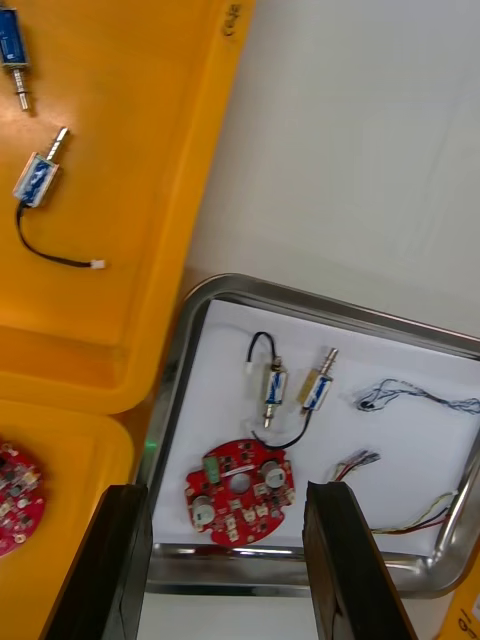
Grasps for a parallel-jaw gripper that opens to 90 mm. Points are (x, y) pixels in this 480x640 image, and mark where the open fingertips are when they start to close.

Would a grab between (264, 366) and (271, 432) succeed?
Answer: No

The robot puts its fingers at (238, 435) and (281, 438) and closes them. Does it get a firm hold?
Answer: No

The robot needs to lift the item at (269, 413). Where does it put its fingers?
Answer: [[249, 389], [292, 394]]

